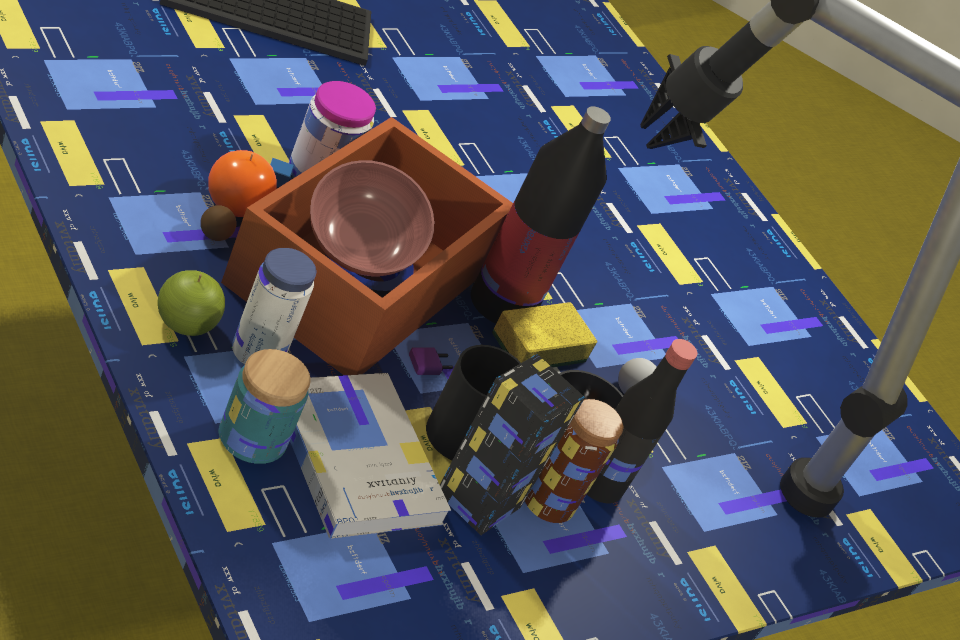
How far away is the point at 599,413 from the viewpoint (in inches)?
67.93

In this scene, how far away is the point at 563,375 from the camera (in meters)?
1.92

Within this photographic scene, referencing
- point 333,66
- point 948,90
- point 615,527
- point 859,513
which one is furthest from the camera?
point 333,66

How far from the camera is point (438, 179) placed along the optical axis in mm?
2018

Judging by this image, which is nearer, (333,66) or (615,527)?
(615,527)

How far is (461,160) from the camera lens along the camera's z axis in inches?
87.64

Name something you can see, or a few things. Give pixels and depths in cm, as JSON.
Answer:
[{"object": "bottle", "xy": [643, 422], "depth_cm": 175.9}, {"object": "charger", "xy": [427, 361], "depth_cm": 189.0}]

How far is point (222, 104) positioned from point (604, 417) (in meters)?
0.73

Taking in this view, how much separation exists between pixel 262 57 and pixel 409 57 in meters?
0.24

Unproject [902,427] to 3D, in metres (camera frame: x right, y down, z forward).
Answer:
(0.568, 0.145, 2.152)

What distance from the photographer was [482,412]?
5.501ft

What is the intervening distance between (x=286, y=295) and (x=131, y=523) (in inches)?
35.11

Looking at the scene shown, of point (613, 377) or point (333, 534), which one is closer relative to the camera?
point (333, 534)

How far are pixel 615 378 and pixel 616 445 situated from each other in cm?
29.2

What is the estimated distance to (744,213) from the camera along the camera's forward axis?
238.6cm

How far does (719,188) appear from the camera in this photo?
2410mm

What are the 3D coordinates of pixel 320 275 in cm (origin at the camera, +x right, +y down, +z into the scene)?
(-17.9, -5.0, 179.4)

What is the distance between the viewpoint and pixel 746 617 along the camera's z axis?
180.0 cm
